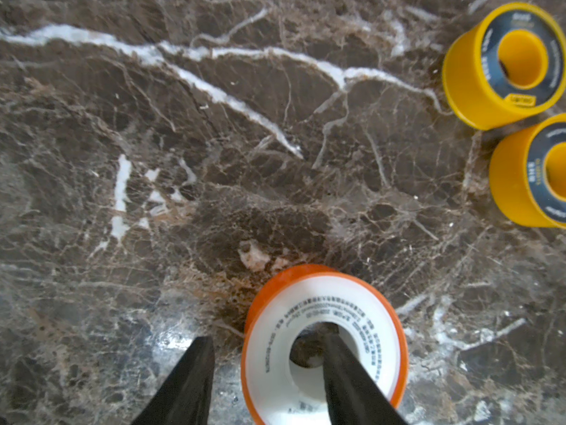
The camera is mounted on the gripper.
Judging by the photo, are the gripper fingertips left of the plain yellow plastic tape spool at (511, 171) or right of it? Left
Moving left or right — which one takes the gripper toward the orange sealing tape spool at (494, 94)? Right
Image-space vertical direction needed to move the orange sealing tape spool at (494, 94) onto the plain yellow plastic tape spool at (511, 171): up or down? Down
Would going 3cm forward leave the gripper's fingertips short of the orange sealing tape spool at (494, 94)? Yes
